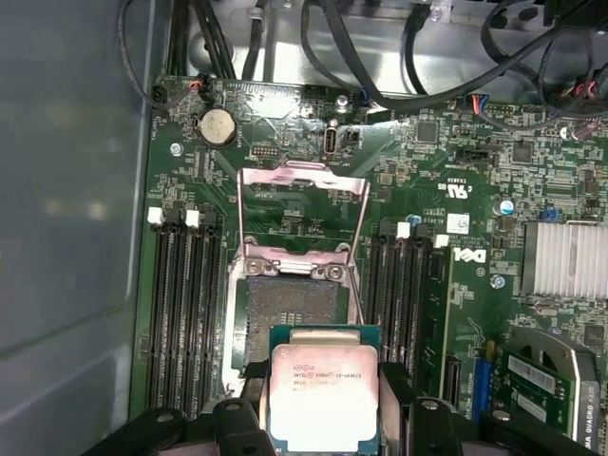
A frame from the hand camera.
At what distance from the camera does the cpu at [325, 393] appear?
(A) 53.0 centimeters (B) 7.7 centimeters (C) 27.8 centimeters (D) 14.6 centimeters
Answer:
D
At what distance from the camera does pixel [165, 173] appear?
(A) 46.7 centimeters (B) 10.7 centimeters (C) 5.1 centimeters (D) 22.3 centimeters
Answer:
D
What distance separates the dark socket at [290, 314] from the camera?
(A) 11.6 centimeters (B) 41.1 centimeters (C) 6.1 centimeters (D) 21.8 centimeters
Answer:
D
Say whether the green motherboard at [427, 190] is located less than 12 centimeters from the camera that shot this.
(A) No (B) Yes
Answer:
A
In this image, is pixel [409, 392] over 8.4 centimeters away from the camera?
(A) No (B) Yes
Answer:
B
